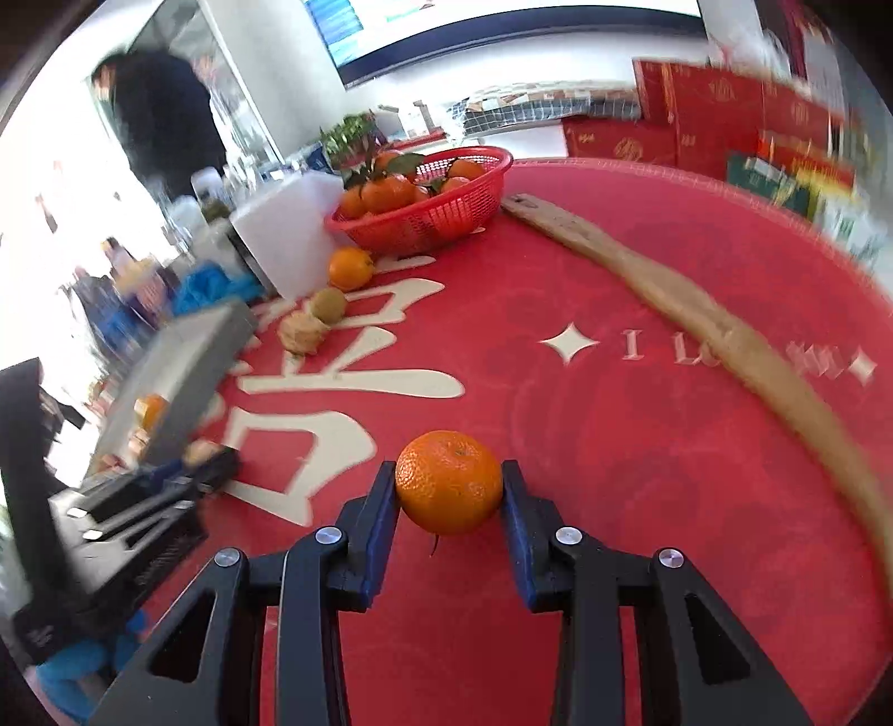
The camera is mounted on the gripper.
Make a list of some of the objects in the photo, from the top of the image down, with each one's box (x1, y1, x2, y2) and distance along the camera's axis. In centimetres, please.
- green potted plant: [320, 111, 386, 171], 149.9 cm
- red gift box: [563, 117, 676, 166], 86.9 cm
- red plastic basket: [325, 147, 513, 257], 22.8 cm
- blue cloth: [172, 262, 263, 316], 32.4 cm

